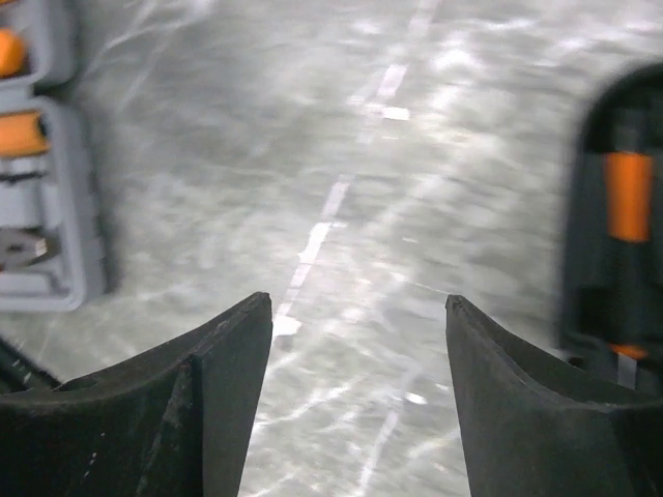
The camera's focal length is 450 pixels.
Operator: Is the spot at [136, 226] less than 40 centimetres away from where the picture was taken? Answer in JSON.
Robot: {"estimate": true}
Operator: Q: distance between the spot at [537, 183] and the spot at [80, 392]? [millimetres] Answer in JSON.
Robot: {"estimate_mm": 184}
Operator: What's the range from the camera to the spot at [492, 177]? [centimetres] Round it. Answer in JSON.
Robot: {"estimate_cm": 20}
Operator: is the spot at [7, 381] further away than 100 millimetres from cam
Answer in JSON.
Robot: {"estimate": true}
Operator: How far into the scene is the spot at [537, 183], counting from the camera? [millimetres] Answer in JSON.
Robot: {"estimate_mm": 192}
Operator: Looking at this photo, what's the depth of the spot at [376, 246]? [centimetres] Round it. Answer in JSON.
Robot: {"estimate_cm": 22}
